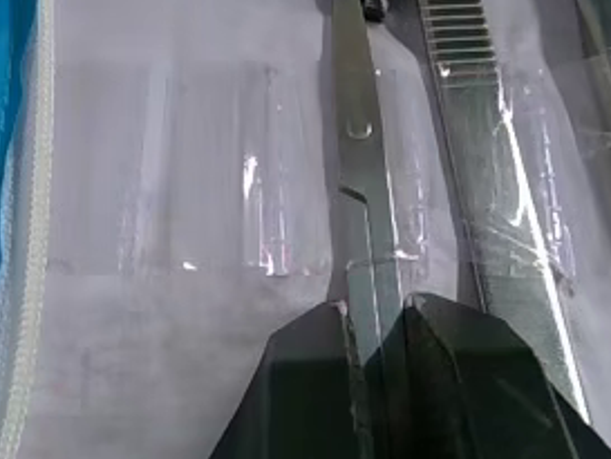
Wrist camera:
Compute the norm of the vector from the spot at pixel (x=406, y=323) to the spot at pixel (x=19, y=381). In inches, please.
approx 1.7 inches

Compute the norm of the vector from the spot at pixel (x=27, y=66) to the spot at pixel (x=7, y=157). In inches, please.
approx 0.5 inches

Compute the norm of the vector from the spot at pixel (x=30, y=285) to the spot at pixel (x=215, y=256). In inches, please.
approx 0.9 inches

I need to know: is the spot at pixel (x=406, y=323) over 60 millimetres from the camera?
yes

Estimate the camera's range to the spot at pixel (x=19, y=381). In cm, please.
It's roughly 9.7 centimetres from the lens.

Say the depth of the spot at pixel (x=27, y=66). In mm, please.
Looks like 116 millimetres.

